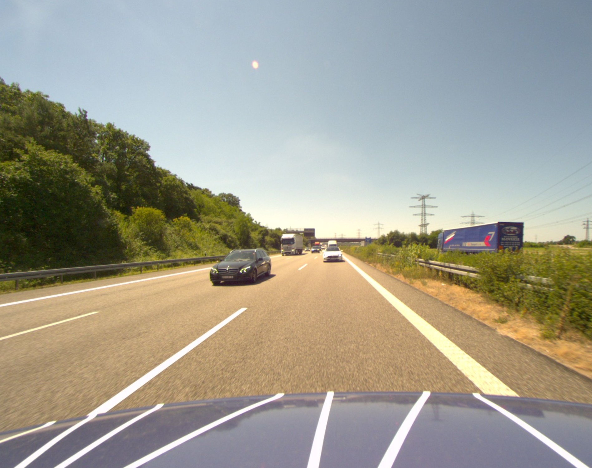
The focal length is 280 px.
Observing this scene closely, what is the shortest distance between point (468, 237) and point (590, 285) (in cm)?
3241

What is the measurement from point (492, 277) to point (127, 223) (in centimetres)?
3490

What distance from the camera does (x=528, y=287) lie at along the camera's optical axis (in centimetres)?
532

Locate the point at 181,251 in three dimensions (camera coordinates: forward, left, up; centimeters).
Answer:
(3357, 1247, -212)

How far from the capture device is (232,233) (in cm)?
5090

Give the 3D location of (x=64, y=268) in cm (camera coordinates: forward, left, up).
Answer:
(1855, 1339, -209)

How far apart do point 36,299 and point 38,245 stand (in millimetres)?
10527

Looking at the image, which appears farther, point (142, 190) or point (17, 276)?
point (142, 190)

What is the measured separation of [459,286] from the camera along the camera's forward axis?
8096 millimetres

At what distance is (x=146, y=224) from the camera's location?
31.6m

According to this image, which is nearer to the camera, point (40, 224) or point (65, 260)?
point (40, 224)

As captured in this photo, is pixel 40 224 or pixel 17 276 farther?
pixel 40 224

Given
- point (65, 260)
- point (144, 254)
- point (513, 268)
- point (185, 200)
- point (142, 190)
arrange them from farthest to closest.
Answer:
point (185, 200), point (142, 190), point (144, 254), point (65, 260), point (513, 268)

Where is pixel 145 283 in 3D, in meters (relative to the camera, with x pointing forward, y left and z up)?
(15.28, 7.42, -2.55)

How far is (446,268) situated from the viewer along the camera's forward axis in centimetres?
970

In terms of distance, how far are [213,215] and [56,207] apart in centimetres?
4941

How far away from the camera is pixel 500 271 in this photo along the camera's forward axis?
20.7 feet

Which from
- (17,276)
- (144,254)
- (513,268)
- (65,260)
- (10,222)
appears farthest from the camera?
(144,254)

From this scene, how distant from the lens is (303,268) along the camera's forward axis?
20.6 m

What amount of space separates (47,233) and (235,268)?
15.1m

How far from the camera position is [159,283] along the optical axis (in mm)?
15031

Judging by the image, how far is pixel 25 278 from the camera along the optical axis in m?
13.9

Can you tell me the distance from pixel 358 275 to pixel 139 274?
49.8ft
